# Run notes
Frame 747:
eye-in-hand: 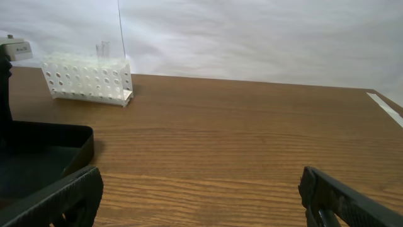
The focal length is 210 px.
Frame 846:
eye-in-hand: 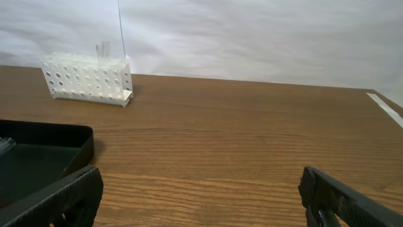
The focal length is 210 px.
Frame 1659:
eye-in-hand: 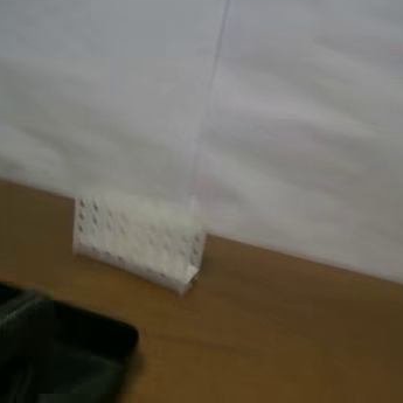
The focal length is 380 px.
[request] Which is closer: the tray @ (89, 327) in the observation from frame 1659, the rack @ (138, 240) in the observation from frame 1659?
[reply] The tray is nearer.
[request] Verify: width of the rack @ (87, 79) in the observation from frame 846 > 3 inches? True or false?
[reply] true
